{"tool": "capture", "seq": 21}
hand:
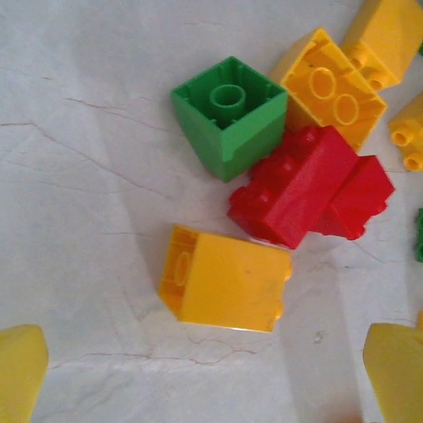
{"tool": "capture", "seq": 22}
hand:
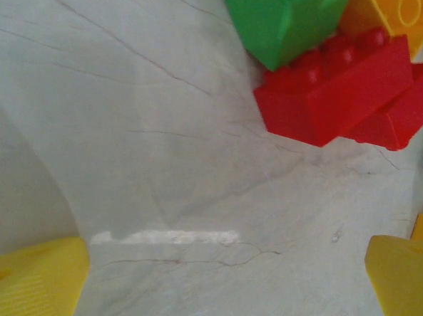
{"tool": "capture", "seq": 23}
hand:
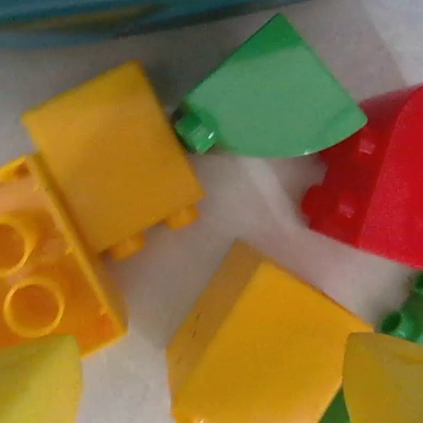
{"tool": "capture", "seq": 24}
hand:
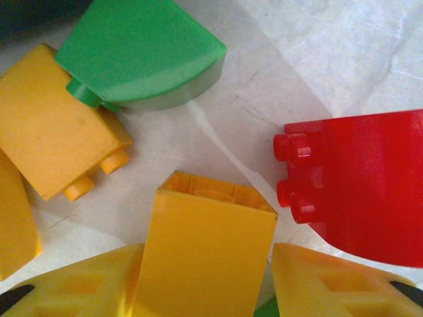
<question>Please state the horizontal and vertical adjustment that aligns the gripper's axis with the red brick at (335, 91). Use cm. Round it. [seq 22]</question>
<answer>right by 3 centimetres; up by 5 centimetres</answer>
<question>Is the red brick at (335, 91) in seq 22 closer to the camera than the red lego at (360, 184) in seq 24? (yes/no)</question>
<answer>no</answer>
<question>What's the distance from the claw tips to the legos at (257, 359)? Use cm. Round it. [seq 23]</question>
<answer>about 2 centimetres</answer>
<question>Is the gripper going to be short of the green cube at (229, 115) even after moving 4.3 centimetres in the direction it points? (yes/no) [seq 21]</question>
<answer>yes</answer>
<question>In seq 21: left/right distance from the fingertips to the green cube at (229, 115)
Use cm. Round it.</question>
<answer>right by 1 centimetre</answer>
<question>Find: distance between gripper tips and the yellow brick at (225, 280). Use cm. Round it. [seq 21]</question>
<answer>about 3 centimetres</answer>
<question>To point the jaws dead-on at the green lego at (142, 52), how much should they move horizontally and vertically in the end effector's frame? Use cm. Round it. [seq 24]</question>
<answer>left by 2 centimetres; up by 7 centimetres</answer>
